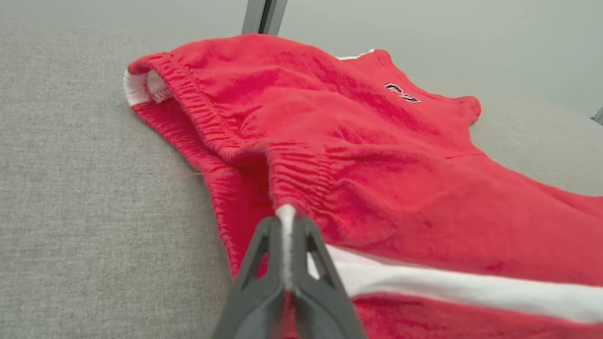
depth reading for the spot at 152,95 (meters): 0.227
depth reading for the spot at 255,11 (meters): 0.692
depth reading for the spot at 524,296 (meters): 0.140
